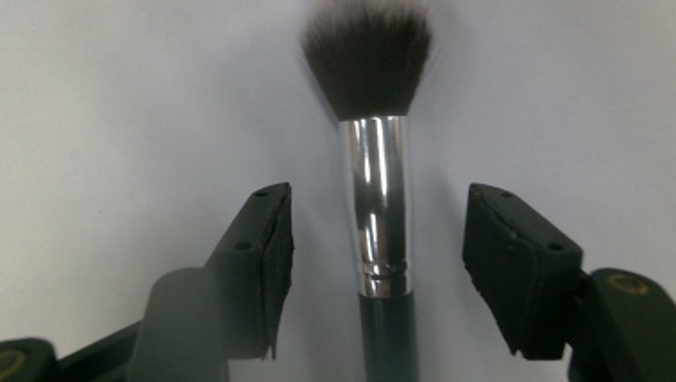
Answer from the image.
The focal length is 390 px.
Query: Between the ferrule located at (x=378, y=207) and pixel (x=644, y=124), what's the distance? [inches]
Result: 3.5in
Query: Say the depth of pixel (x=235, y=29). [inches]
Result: 4.7in
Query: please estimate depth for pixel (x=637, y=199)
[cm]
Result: 12.1cm
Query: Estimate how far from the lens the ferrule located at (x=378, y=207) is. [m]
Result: 0.107m
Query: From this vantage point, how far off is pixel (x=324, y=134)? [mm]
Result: 122mm
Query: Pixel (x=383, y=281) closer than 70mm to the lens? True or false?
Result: False
